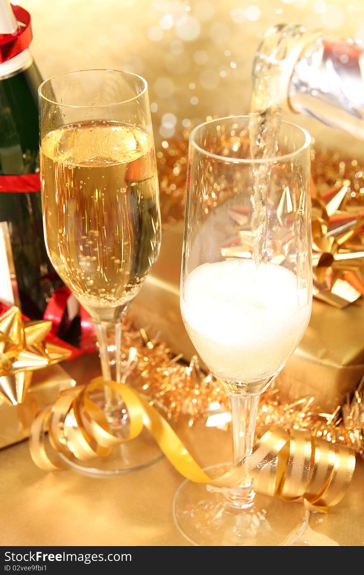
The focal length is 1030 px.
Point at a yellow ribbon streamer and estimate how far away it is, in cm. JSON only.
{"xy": [264, 464], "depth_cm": 50.7}
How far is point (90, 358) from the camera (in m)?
0.636
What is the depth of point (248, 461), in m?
0.506
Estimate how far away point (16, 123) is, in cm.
58.1
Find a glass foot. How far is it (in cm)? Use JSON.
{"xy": [234, 523], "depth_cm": 52.3}
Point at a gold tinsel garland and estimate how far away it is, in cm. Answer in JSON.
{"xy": [212, 397], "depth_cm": 58.9}
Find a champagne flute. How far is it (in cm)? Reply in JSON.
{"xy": [245, 306], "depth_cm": 45.0}
